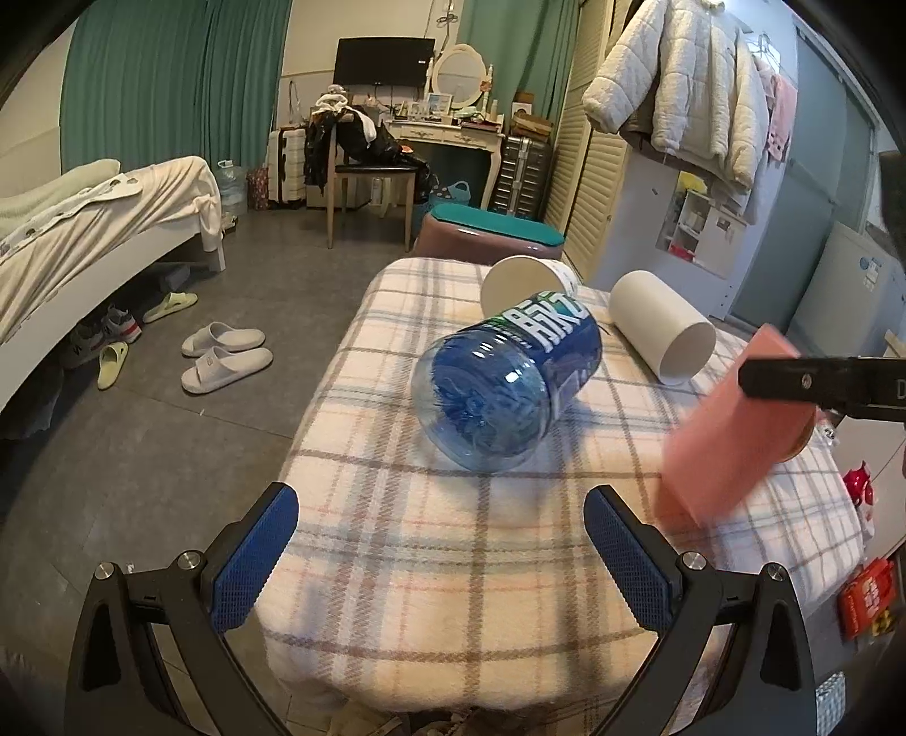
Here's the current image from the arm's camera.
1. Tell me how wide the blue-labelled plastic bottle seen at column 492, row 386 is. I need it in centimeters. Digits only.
6.2
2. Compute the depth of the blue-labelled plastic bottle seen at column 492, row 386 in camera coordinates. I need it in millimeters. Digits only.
144
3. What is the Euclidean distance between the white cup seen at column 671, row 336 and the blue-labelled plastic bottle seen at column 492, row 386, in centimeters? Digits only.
18.8
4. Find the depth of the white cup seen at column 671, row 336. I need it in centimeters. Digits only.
23.0
